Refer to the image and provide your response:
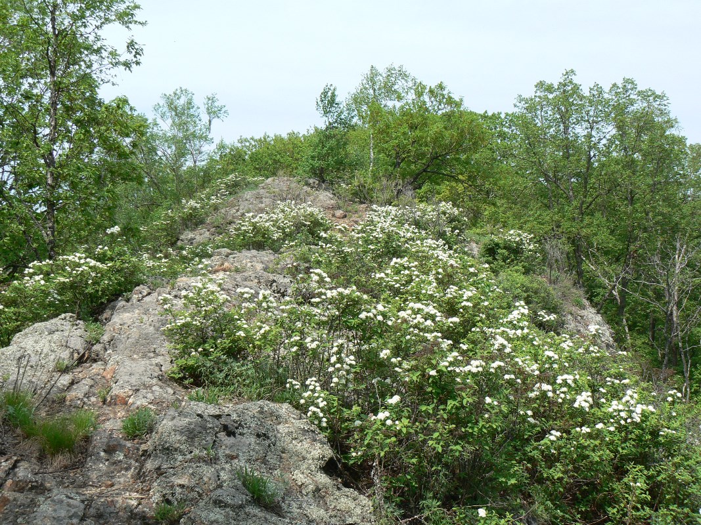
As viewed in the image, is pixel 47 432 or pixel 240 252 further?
pixel 240 252

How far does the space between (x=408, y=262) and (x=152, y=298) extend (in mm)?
5330

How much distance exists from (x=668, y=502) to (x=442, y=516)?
294 cm

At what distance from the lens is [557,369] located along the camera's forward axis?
5637mm

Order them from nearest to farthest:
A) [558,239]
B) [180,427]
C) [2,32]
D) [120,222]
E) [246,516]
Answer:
[246,516] < [180,427] < [2,32] < [120,222] < [558,239]

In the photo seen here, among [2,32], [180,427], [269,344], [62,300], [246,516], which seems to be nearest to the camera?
[246,516]

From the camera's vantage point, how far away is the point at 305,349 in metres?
5.87

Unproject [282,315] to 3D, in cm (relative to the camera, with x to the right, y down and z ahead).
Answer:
(-98, 78, 612)

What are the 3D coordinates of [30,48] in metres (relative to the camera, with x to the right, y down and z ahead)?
(-8.56, -5.72, 11.26)

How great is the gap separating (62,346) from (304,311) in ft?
12.1

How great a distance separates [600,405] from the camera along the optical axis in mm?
5887

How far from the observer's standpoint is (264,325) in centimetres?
578

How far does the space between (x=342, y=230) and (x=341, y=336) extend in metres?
7.94

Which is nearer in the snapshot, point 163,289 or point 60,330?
point 60,330

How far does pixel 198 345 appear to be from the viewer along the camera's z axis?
20.3 ft

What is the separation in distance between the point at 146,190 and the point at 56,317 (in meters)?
22.3

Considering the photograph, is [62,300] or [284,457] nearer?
[284,457]

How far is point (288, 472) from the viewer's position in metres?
4.33

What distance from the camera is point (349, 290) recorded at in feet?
18.2

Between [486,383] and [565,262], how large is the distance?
1469 cm

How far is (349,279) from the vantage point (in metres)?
9.43

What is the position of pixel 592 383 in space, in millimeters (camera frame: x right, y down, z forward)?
(3518, 1759, 6109)

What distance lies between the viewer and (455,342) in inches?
255
